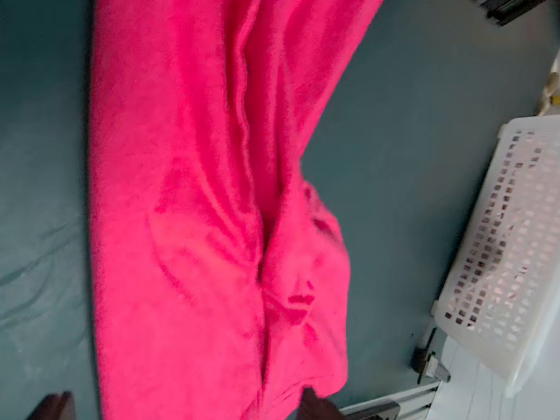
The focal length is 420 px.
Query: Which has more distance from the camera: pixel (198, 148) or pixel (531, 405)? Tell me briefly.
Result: Pixel (531, 405).
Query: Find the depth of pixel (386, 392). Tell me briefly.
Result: Estimated at 57.4 cm.
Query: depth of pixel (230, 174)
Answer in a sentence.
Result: That's 21.1 cm.
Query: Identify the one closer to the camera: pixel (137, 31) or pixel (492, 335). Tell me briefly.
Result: Going with pixel (137, 31).
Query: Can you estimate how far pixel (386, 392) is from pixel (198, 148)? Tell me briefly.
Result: Looks like 47.7 cm.
